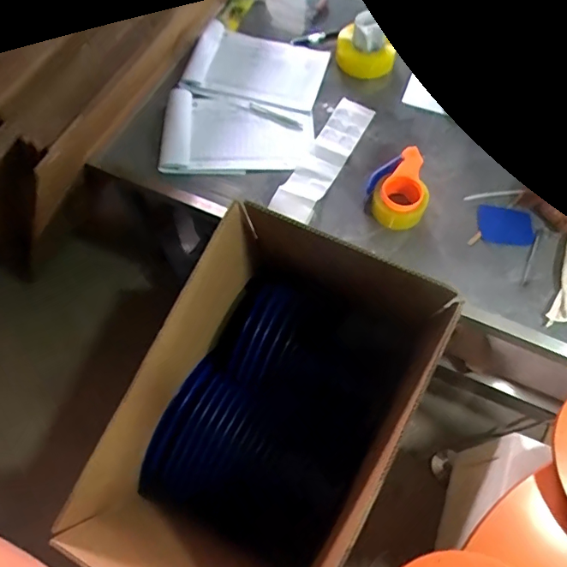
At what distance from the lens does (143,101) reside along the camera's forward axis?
1169 mm

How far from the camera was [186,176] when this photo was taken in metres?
1.025

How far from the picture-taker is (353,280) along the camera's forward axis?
86.0 centimetres

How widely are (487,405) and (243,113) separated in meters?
0.941

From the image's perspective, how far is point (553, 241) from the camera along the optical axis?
36.89 inches

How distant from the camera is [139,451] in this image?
2.616 feet

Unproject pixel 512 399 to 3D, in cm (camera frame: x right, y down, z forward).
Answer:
(57.9, 29.3, 122.4)

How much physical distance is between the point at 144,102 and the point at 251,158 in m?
0.344

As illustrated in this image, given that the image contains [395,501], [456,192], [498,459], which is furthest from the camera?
[395,501]

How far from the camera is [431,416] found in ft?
4.101

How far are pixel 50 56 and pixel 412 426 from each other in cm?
110.2

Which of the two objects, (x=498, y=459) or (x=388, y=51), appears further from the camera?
(x=388, y=51)

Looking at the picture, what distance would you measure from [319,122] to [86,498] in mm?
875

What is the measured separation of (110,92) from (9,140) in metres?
0.215

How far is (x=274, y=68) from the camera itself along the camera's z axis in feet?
3.853

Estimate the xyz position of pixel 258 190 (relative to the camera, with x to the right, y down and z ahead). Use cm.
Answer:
(-5.3, -19.4, 101.0)

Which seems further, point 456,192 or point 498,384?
point 498,384

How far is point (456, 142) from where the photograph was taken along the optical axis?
3.416 feet

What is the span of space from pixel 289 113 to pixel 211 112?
0.181 meters

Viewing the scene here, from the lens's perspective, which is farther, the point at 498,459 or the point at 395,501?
the point at 395,501

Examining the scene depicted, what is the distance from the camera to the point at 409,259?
0.955m

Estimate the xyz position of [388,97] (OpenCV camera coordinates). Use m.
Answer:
(0.248, -0.441, 1.146)

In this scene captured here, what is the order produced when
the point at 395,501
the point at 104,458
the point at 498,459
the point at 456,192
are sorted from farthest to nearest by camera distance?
the point at 395,501 > the point at 456,192 > the point at 498,459 > the point at 104,458
